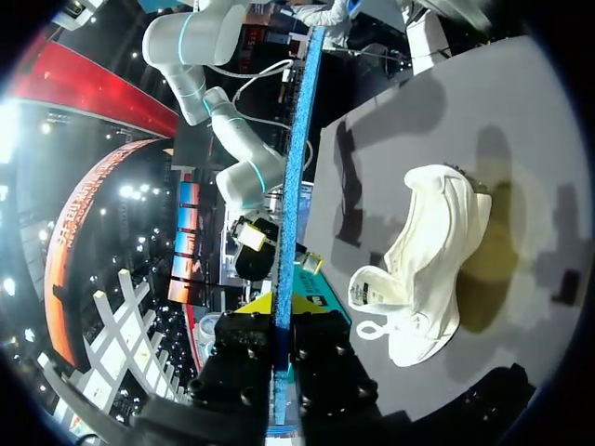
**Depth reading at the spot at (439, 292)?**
0.5 feet

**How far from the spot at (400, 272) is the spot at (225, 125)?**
1.8 feet

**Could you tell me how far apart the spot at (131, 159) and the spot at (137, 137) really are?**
1.9 feet

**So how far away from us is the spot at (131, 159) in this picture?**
11.2 feet

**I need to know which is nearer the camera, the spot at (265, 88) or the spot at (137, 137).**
the spot at (265, 88)

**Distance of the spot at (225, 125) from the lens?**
1.7 feet

